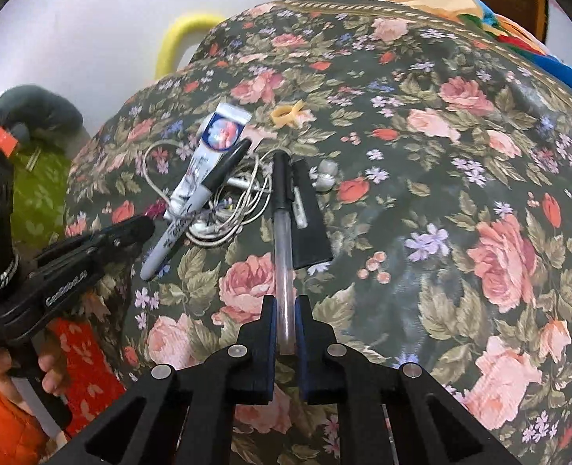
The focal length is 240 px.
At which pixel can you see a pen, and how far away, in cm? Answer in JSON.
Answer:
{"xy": [281, 220], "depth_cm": 14.6}

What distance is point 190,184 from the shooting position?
0.582 feet

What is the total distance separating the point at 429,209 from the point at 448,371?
9.6 centimetres

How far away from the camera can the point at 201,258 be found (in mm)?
165

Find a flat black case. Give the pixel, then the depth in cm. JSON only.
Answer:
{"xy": [311, 218], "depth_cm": 14.8}

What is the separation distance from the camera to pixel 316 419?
0.097 metres

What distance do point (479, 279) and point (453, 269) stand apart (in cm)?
1.8

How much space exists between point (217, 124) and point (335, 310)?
0.517ft

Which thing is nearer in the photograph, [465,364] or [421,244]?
[465,364]

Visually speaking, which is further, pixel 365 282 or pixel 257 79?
pixel 257 79

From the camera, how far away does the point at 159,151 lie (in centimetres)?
20.5

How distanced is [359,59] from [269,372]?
1.059 feet

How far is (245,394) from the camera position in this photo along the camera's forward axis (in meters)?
0.060

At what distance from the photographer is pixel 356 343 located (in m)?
0.111

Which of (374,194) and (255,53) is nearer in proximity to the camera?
(374,194)

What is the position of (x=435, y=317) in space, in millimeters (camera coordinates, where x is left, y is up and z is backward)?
(-79, -43, -104)

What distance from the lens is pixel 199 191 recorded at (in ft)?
0.537

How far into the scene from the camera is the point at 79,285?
3.46 inches

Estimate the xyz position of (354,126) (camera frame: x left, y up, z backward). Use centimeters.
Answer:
(-5.7, 8.9, -18.4)

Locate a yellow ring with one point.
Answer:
(285, 115)
